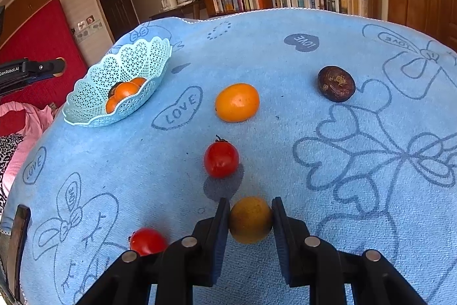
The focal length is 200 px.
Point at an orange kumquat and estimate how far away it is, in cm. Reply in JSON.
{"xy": [237, 102], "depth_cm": 18.5}
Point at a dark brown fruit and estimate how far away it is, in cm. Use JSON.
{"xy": [336, 84], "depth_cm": 18.7}
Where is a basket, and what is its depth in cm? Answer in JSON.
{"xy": [89, 99], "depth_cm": 27.9}
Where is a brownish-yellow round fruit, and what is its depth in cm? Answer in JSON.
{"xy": [251, 220], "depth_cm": 11.1}
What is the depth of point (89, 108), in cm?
27.2
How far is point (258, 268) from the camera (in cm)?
11.3
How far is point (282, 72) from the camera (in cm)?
24.7
